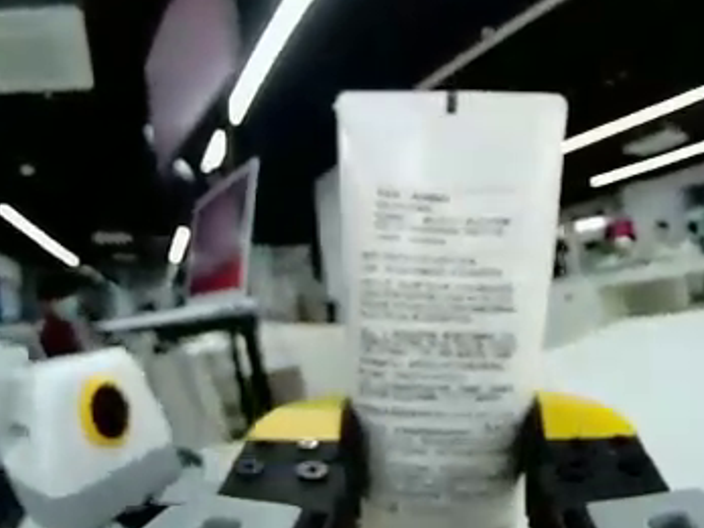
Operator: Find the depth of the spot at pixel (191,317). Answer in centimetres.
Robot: Approximately 64.0 centimetres.
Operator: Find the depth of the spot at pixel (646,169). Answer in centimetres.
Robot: Approximately 422.6 centimetres.
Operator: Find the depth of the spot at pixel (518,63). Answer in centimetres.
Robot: Approximately 325.6 centimetres.
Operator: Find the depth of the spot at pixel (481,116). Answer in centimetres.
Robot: Approximately 9.2 centimetres.
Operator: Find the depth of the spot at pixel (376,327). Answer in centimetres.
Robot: Approximately 9.6 centimetres.
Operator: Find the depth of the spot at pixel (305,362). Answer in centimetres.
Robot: Approximately 196.3 centimetres.
